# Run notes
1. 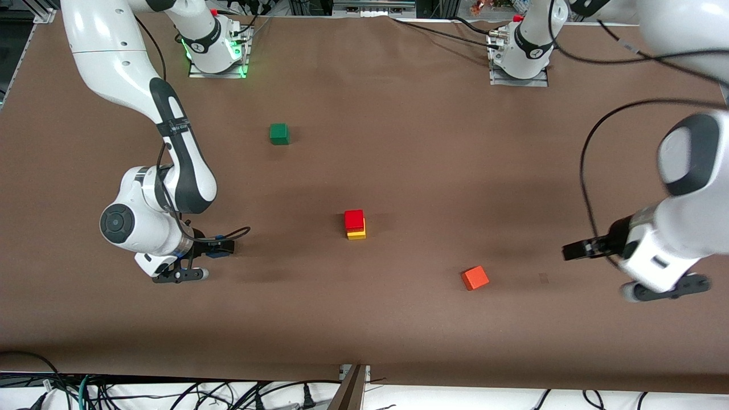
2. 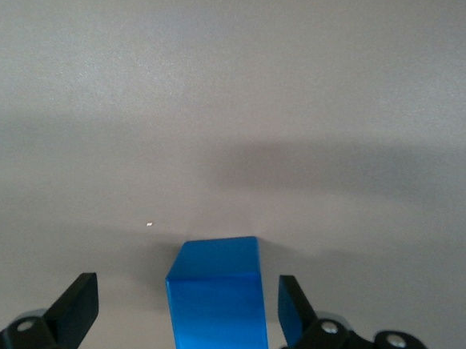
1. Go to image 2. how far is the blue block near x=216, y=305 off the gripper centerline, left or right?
right 0.013 m
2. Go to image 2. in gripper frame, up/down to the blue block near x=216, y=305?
down 0.007 m
